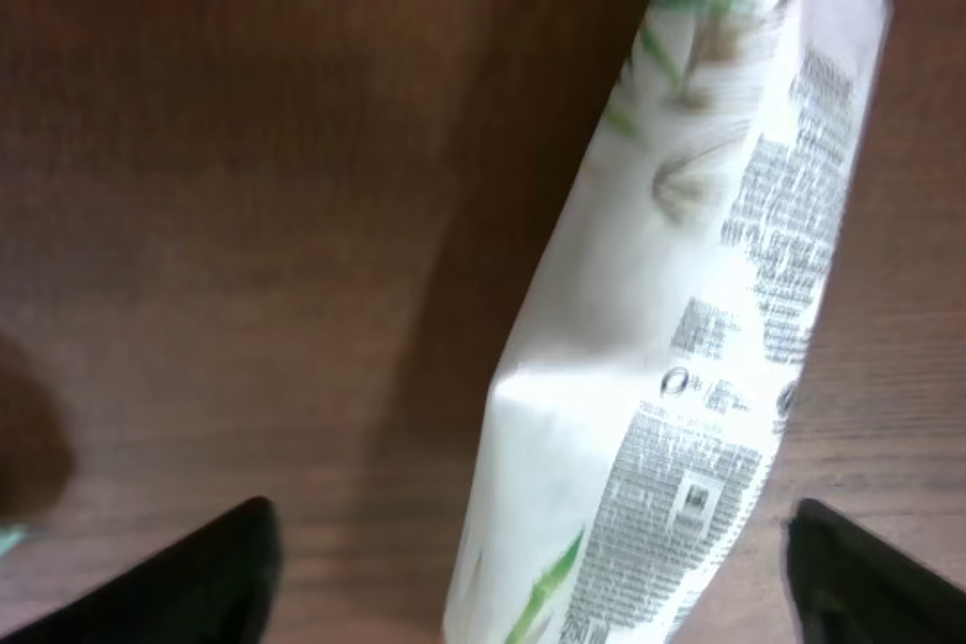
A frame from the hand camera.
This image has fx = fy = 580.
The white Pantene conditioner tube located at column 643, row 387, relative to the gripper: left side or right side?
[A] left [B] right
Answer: B
